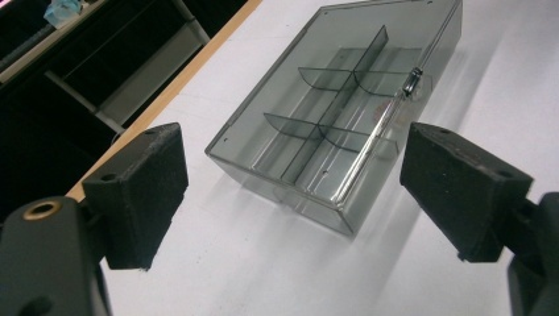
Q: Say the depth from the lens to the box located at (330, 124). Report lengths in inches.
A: Along the camera's viewing axis, the box located at (330, 124) is 9.0 inches out.
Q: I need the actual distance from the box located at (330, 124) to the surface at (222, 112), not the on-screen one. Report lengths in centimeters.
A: The box located at (330, 124) and the surface at (222, 112) sit about 15.6 centimeters from each other.
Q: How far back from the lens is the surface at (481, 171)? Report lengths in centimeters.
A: The surface at (481, 171) sits 6.9 centimeters from the camera.
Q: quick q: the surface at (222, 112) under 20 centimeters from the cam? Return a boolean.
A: False
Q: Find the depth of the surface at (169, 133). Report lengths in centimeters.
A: Relative to the camera, the surface at (169, 133) sits at a depth of 9.5 centimeters.
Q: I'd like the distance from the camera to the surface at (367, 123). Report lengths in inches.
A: The z-distance from the camera to the surface at (367, 123) is 9.0 inches.
